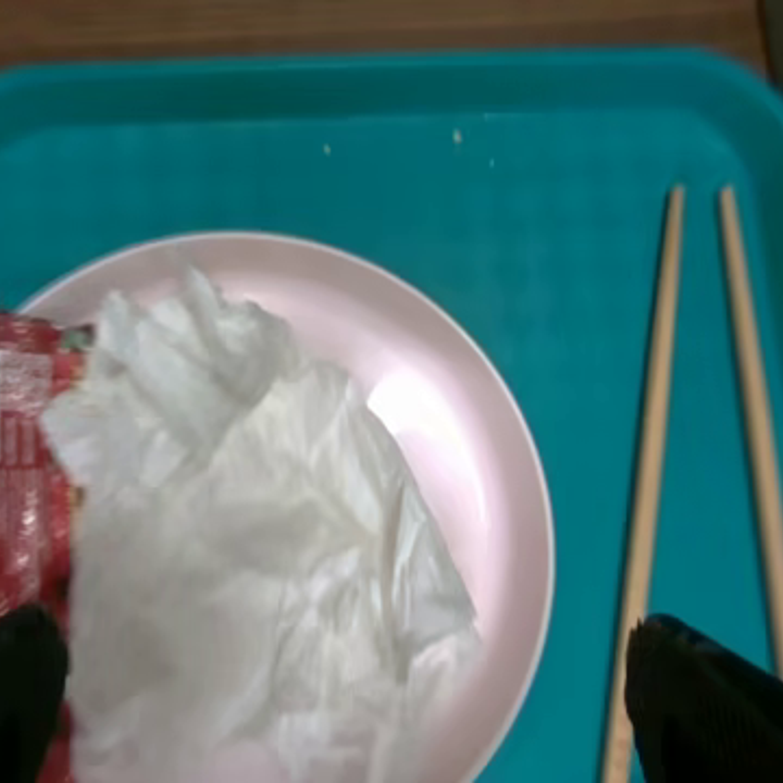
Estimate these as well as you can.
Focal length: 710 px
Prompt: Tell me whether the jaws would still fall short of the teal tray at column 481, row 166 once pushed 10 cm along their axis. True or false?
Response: true

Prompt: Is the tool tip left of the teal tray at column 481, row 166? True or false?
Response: true

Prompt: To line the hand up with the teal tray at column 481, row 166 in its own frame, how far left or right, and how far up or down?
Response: right: 4.7 cm, then up: 3.4 cm

